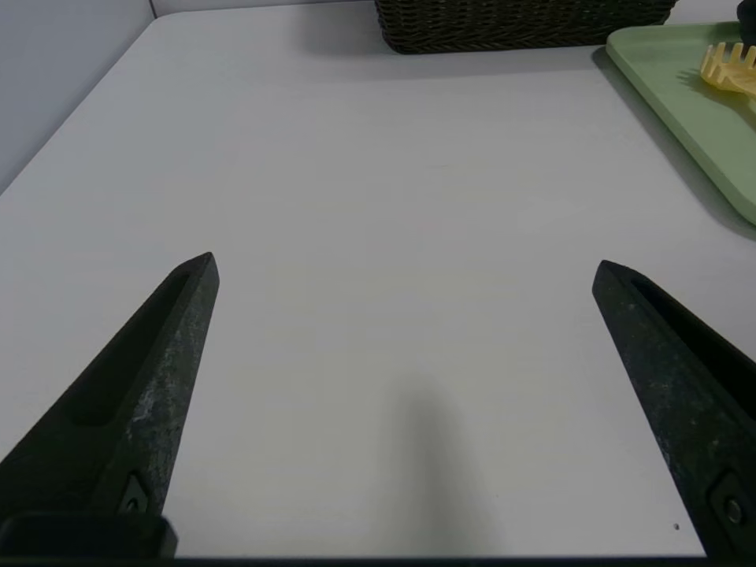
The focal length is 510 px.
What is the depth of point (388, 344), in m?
0.217
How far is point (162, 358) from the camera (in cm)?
8.7
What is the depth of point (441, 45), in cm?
42.7
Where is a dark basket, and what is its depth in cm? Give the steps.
Pixel: (431, 26)
Edges: (381, 26), (624, 26)
Size in the image = 624 - 381 = 243 px
Actual size ≈ 20.1 cm
Depth = focal length * actual size / size in the image = 510 * 20.1 / 243 = 42.2 cm
